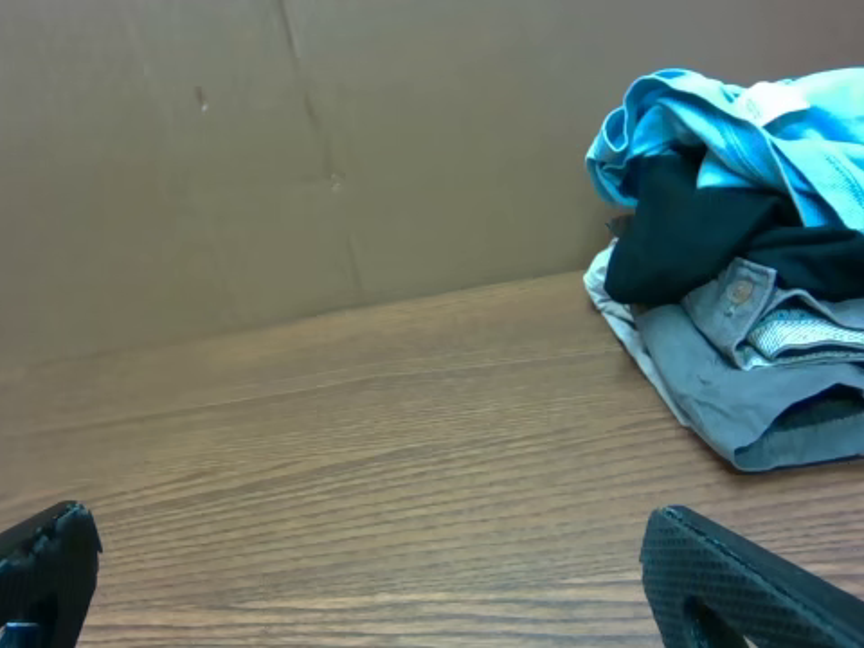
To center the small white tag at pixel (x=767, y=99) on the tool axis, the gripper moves 23.4 centimetres to the right and 4.8 centimetres up.
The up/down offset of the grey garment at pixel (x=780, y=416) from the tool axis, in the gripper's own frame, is 9.8 centimetres down.
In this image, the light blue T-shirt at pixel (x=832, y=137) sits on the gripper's right.
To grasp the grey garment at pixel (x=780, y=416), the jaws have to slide right.
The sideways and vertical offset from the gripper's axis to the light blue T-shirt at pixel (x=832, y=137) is 26.3 centimetres to the right and 2.9 centimetres up.
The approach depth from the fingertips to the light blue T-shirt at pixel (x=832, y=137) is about 27.5 centimetres.
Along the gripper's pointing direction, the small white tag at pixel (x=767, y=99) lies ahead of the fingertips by 29.6 centimetres.
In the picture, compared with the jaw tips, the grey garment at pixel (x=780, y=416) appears higher.
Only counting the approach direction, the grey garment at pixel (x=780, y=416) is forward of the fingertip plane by 18.2 centimetres.
